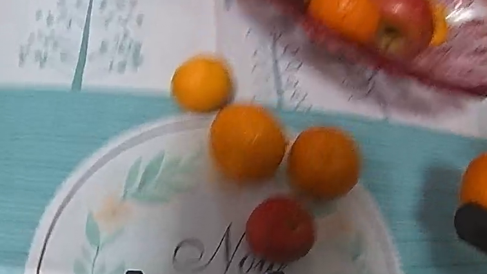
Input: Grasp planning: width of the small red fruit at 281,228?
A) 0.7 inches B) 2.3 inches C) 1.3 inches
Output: C)
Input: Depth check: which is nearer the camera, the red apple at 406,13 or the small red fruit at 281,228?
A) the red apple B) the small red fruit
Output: B)
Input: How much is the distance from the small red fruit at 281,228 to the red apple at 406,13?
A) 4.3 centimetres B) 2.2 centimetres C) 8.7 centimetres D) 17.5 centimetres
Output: D)
